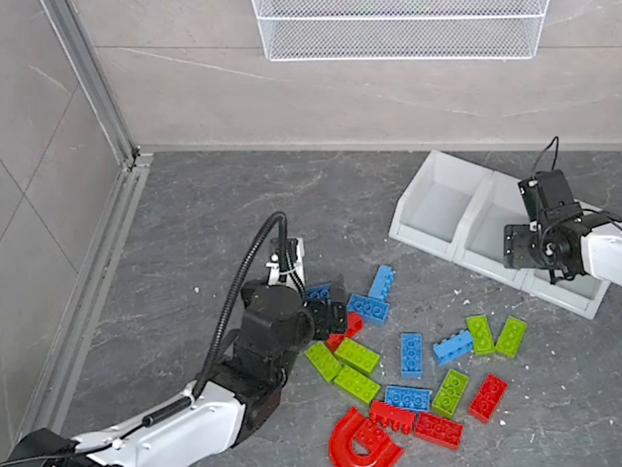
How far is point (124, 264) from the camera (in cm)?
106.1
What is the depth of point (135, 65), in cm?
111.5
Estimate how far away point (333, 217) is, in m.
1.130
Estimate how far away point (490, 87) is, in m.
1.159
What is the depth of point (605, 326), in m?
0.987
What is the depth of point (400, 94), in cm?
116.8
